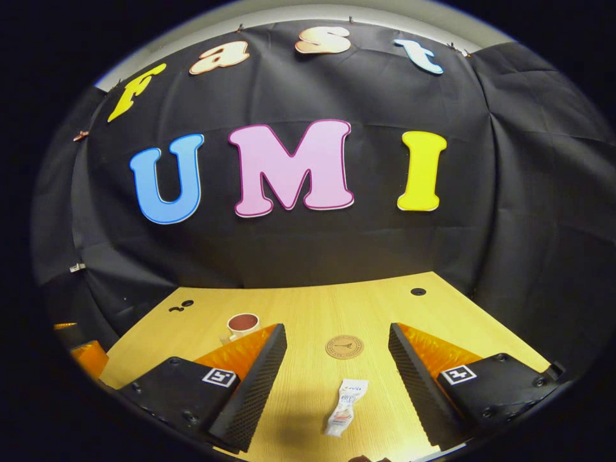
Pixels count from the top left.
Q: From the camera's point of view, is the spot at (498, 252) or the spot at (183, 344) farther away?
A: the spot at (498, 252)
Q: Where along the depth axis is the spot at (430, 137), counting from the camera? Say it as you would aloud.
A: twenty-one inches
Q: Distance of the spot at (412, 235) from the lens? Say it as you would aloud.
A: twenty-six inches
